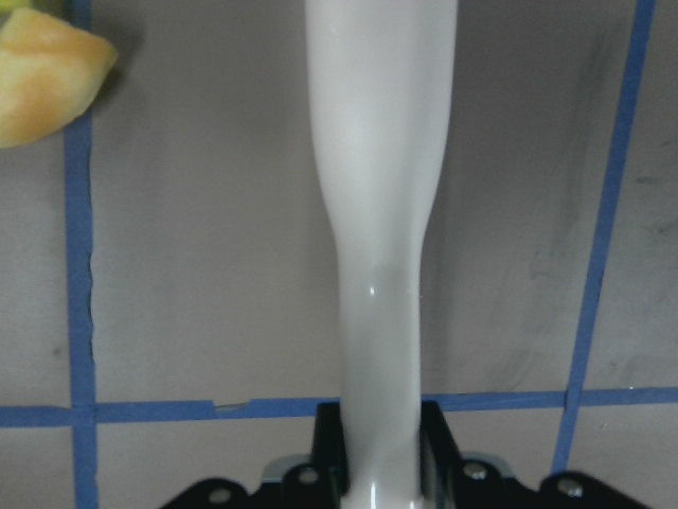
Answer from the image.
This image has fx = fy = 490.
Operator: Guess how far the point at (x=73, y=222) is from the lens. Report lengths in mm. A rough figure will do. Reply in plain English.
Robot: I'd estimate 193 mm.
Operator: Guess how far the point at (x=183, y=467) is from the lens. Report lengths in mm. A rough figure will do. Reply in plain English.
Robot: I'd estimate 226 mm.
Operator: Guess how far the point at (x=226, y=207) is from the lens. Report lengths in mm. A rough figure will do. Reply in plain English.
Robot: I'd estimate 204 mm.
